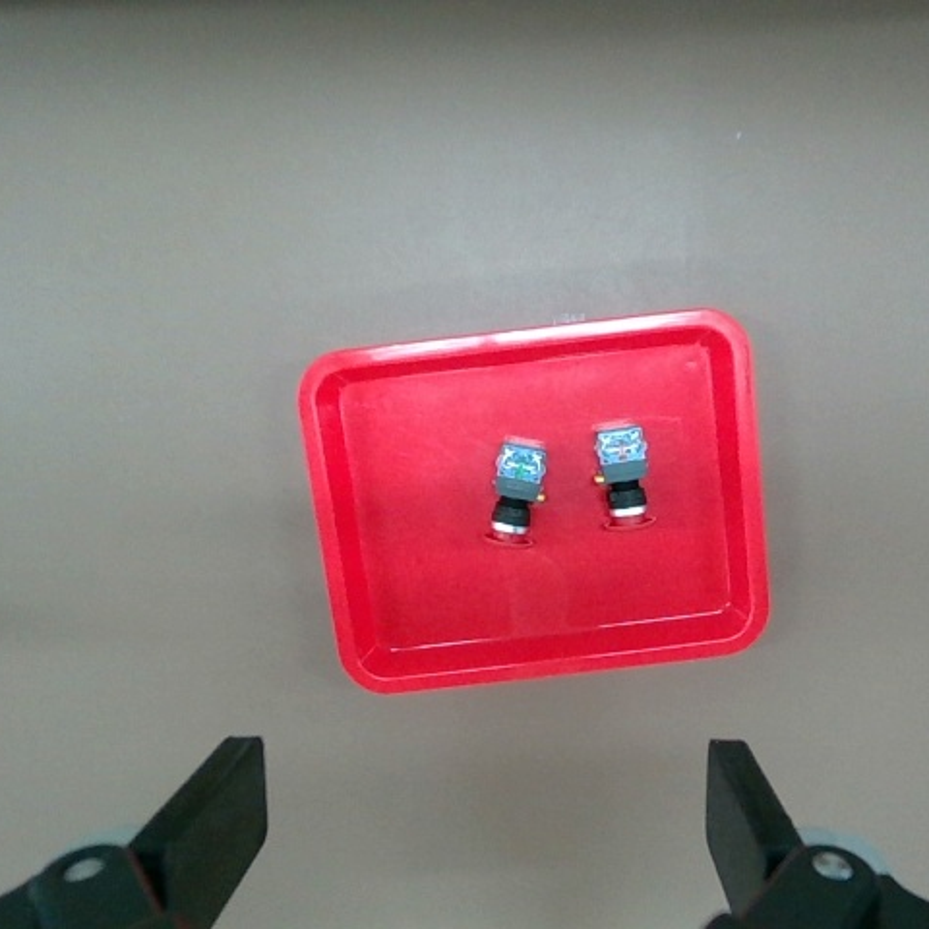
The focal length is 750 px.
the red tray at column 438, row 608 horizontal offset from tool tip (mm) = 68 to the left
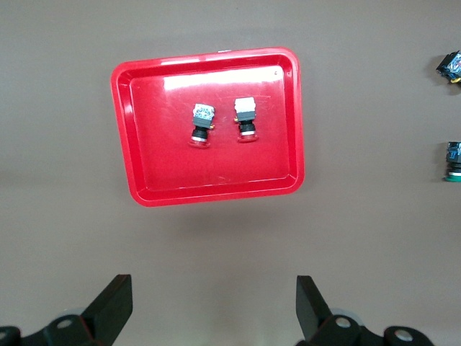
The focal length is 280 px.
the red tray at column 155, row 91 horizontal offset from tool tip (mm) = 132 to the left
